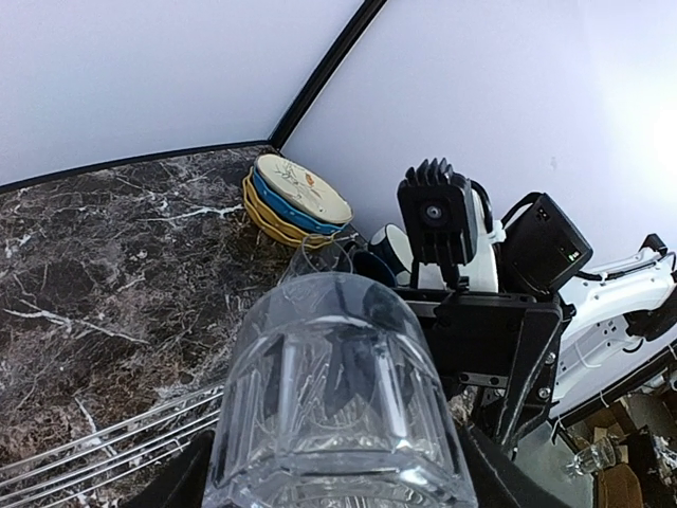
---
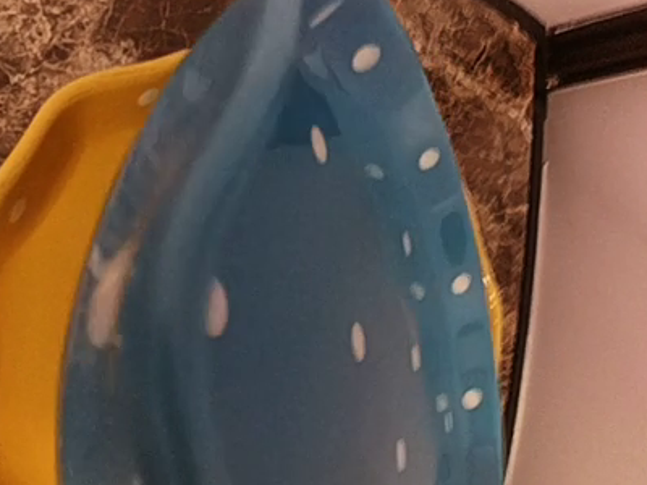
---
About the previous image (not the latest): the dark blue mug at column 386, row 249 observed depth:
60.1cm.
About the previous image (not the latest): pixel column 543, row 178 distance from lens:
61.7cm.
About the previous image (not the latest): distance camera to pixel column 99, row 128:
44.2cm.
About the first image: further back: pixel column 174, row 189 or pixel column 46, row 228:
Pixel column 174, row 189.
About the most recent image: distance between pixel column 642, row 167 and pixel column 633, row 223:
3.6cm.
